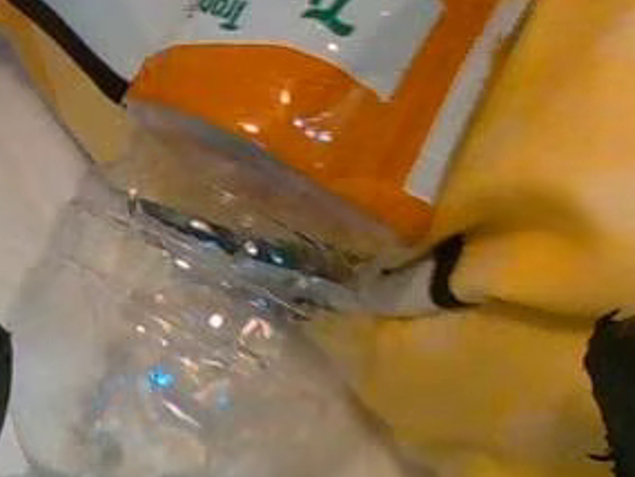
<question>Let me check the distance from the point at <591, 172> to the point at <486, 257>. Report lengths in cm. Roughly is fine.</question>
<answer>2 centimeters.</answer>
<question>Need depth of the point at <486, 257> from the camera. Report lengths in cm. Roughly is fine.</question>
<answer>15 centimeters.</answer>
<question>Q: distance between the point at <391, 145> and the point at <509, 451>, in cm? Roughly is fine.</question>
<answer>5 centimeters.</answer>
<question>What's the depth to the point at <348, 45>, in cm? Roughly is fine.</question>
<answer>14 centimeters.</answer>
<question>distance camera the point at <509, 451>
Report lengths in cm. Roughly is fine.</question>
<answer>15 centimeters.</answer>
